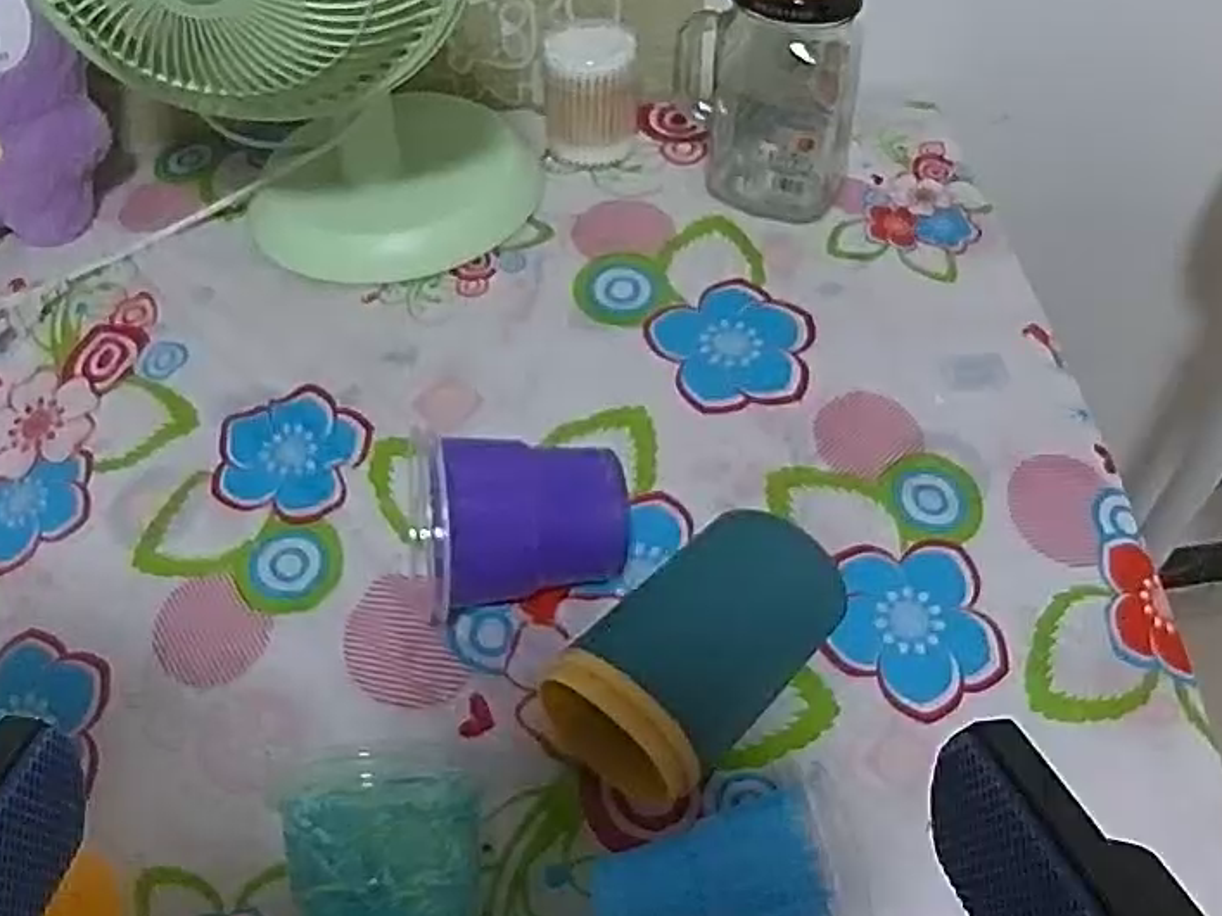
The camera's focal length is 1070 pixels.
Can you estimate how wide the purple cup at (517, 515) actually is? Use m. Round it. The purple cup at (517, 515): about 0.08m.
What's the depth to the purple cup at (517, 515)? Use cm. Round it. About 39cm.
